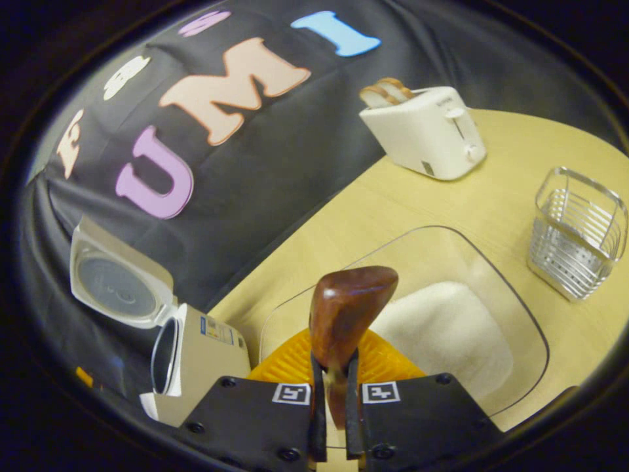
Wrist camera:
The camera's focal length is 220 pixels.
Say the depth of the open cooker located at <190, 347>. Report lengths in m.
Answer: ~0.210m
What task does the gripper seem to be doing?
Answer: It seems to be using a brown wooden utensil to scoop the white contents of a clear bin.
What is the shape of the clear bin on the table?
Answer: Rectangular with rounded corners
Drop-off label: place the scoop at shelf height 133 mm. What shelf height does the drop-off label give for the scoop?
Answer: The label gives a shelf height of 133 mm.
Taking 0.15m as the threshold, is the wooden spoon located at <349, 309> beyond it from the camera?
Answer: No
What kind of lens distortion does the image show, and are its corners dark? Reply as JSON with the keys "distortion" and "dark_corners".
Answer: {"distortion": "fisheye", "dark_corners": true}
